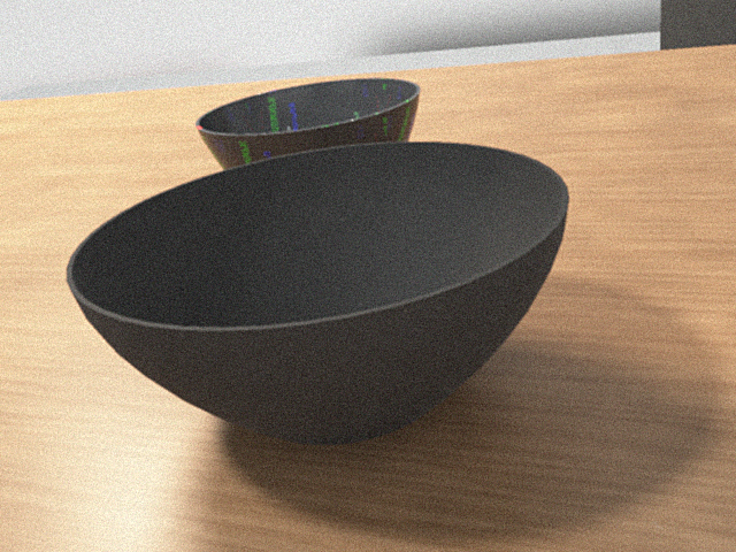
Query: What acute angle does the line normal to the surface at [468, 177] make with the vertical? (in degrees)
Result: 70°
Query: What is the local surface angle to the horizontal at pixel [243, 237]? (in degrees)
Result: 60°
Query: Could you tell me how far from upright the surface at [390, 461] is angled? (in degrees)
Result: 90°
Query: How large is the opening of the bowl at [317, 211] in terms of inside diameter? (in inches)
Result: 6.2 inches
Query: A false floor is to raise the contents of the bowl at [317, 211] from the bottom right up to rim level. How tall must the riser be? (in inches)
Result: 2.5 inches
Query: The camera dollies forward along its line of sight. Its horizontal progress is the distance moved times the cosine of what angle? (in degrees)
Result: 24°
